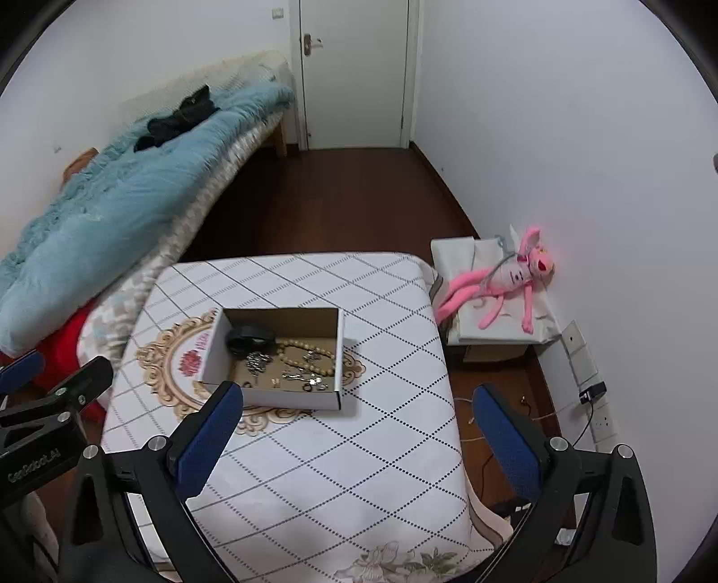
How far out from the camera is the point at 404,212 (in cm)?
141.9

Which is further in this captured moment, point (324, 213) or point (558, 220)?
point (324, 213)

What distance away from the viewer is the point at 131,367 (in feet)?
1.19

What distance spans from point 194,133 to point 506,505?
5.506 feet

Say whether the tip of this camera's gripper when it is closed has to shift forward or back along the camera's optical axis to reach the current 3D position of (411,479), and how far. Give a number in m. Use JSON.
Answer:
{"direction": "forward", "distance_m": 0.158}

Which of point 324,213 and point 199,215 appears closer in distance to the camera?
point 199,215

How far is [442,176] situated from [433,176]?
138mm

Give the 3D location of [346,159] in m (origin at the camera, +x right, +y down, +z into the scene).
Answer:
(-0.083, -1.094, 1.882)

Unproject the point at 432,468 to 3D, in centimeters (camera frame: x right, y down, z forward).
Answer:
(9.4, 20.5, 29.4)

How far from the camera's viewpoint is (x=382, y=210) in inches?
56.01

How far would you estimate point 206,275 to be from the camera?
1.646 feet

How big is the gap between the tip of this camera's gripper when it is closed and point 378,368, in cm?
26.4

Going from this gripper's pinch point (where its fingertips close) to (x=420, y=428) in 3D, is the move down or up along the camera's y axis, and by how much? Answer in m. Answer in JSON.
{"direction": "down", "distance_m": 0.125}

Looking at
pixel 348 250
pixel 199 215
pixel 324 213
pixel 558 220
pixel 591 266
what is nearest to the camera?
pixel 591 266

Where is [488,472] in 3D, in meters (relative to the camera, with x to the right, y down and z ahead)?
(0.381, 0.488, 0.629)

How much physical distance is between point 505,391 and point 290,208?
53.32 inches

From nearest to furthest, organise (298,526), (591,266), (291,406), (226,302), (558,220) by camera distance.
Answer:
1. (298,526)
2. (291,406)
3. (226,302)
4. (591,266)
5. (558,220)

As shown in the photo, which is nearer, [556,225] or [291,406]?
[291,406]

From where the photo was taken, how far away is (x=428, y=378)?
0.37 m

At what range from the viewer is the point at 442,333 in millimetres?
775

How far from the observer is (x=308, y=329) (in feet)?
1.31

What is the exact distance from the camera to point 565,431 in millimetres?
589

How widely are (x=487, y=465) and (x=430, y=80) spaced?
6.824 feet

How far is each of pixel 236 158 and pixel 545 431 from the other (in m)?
1.56

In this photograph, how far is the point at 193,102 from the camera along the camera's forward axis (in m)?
1.14

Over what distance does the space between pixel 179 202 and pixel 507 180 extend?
1.09 m

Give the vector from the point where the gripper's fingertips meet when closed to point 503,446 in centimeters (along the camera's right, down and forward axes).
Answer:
(4.9, 1.2, -5.3)
